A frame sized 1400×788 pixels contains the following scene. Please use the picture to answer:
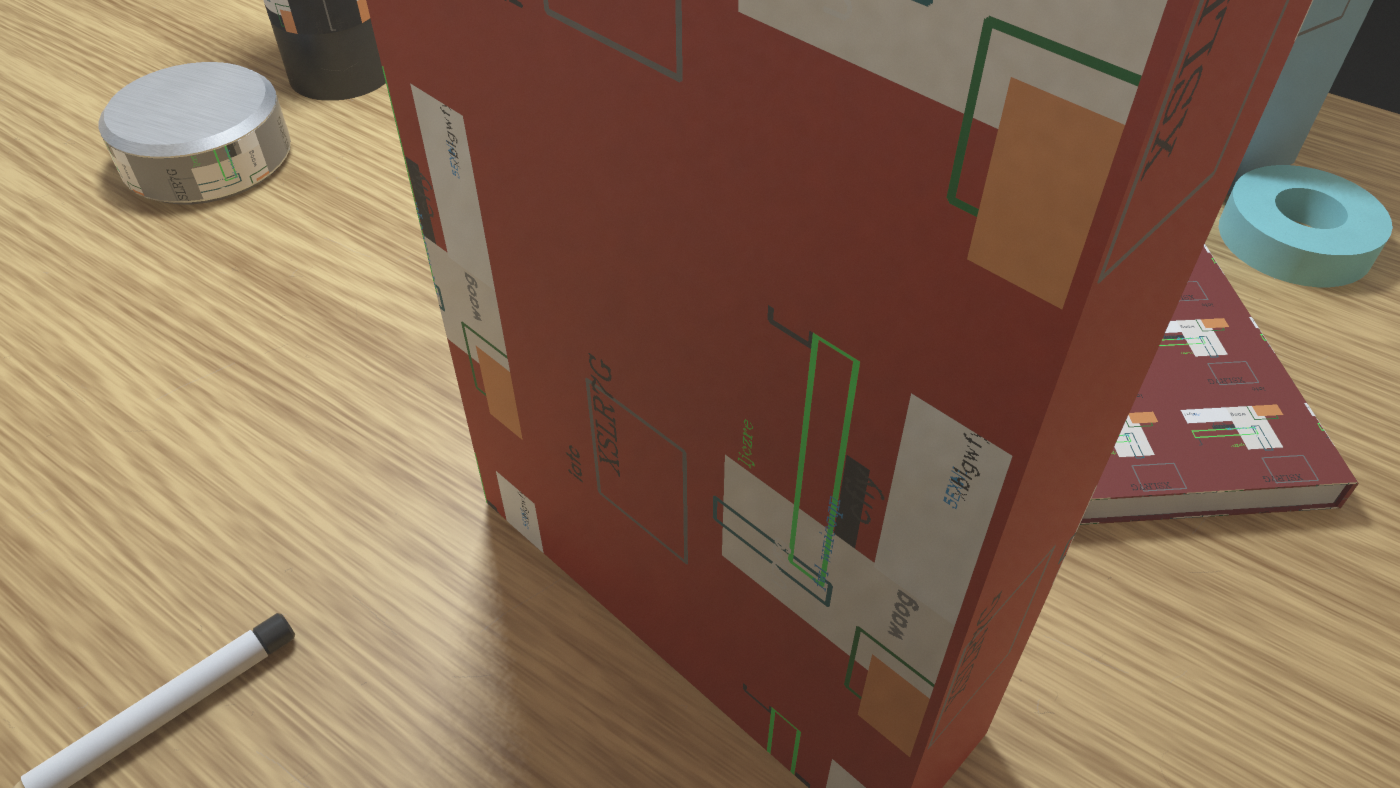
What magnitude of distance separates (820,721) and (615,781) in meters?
0.075

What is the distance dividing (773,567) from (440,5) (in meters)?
0.153

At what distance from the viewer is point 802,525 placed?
24.2cm

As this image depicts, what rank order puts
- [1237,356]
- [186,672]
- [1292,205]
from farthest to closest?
1. [1292,205]
2. [1237,356]
3. [186,672]

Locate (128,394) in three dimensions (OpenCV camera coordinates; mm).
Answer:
(-238, 0, 439)

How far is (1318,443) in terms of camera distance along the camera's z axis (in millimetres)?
401

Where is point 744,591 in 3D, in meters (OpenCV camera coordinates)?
(0.012, 0.053, 0.282)

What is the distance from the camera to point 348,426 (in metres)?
0.427

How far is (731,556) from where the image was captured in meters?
0.277

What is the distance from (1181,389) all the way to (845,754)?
0.223 m

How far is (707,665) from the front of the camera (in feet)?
1.082

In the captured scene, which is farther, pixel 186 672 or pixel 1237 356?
pixel 1237 356

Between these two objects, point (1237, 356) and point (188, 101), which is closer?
point (1237, 356)

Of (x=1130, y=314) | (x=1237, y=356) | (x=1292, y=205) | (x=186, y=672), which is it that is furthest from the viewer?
(x=1292, y=205)

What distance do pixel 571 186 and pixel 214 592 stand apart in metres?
0.232

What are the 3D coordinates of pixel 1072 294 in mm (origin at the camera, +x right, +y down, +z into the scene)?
(54, -14, 152)

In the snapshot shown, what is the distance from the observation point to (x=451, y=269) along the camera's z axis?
30.5cm

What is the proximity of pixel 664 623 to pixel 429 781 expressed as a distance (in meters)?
0.087

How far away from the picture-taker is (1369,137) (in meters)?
0.572

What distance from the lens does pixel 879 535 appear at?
0.727 feet

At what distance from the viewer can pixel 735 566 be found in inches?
10.95

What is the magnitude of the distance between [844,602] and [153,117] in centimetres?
44.7
